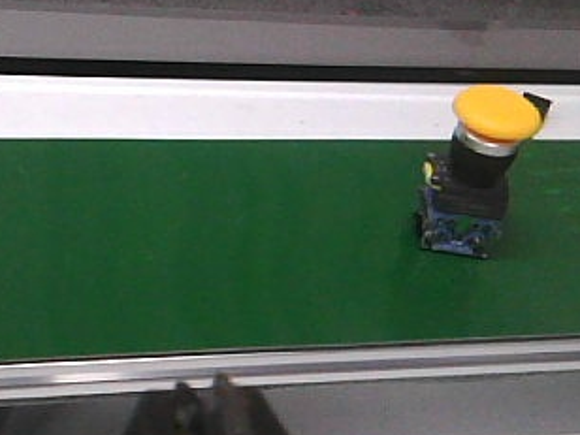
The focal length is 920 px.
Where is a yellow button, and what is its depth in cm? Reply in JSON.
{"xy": [492, 110], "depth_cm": 42.0}
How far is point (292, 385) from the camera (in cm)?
39.5
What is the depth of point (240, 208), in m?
0.449
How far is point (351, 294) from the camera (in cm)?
41.2
